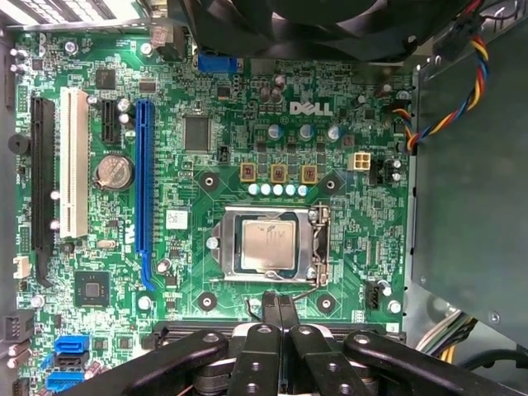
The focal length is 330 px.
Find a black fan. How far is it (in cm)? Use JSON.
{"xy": [367, 30], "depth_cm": 13.7}
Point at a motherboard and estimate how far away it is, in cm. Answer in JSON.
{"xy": [193, 185], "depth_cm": 20.3}
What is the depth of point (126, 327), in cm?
20.6
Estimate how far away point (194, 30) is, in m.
0.128
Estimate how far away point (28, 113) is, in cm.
19.9
